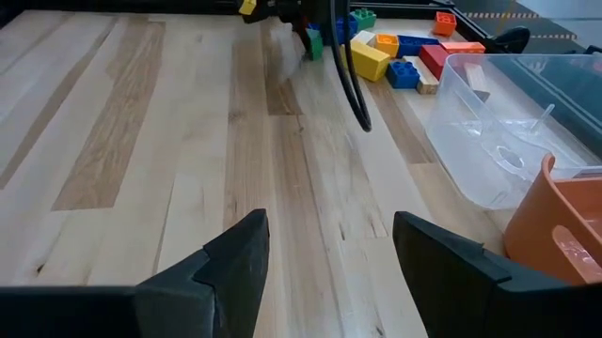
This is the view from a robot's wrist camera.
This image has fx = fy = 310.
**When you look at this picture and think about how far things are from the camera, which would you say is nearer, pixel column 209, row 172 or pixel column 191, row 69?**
pixel column 209, row 172

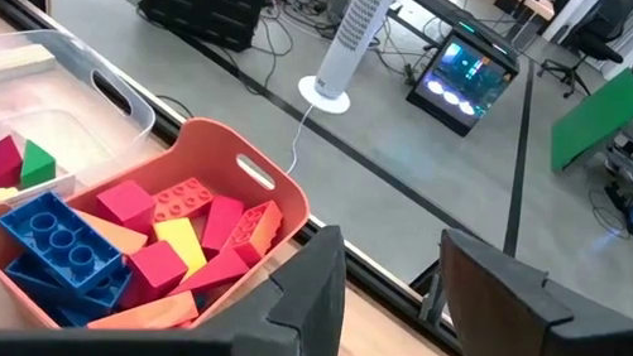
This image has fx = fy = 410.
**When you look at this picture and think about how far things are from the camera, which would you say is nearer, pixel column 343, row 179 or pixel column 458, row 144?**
pixel column 343, row 179

